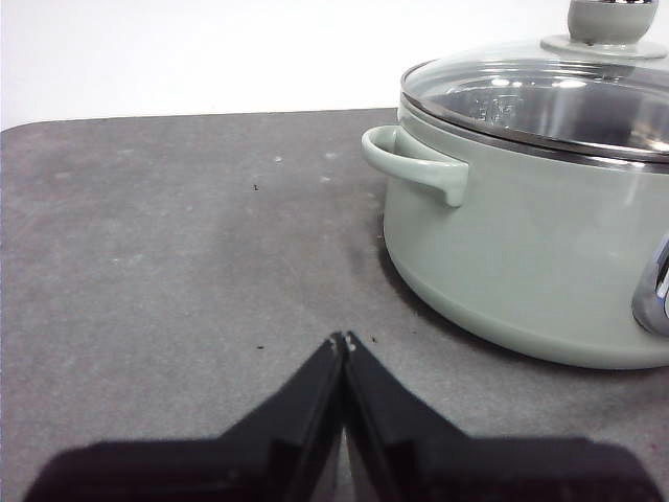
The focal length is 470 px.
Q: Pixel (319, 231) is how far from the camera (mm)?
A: 428
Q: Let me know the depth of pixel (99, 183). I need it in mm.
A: 512
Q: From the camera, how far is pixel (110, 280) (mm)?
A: 360
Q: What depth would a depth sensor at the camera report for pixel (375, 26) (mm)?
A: 724
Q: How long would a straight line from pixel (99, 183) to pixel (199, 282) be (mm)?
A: 236
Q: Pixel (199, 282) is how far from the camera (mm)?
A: 359
